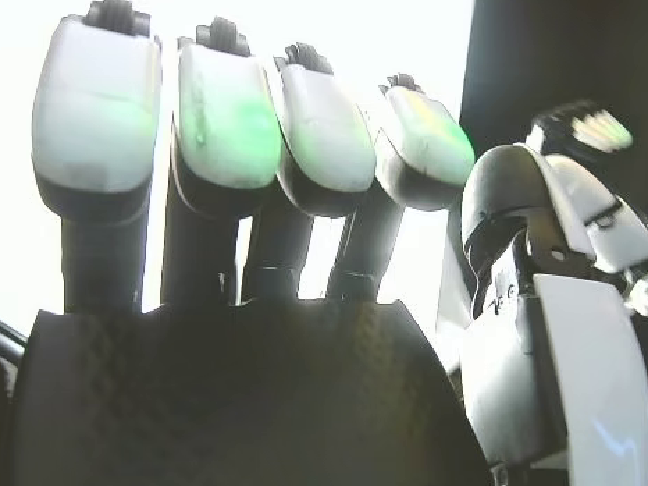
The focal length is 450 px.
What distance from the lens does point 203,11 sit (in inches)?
14.56

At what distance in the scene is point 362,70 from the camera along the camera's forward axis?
467 millimetres

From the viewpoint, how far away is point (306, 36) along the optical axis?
423mm

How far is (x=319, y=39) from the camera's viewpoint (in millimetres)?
432

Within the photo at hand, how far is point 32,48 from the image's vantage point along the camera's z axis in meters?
0.318
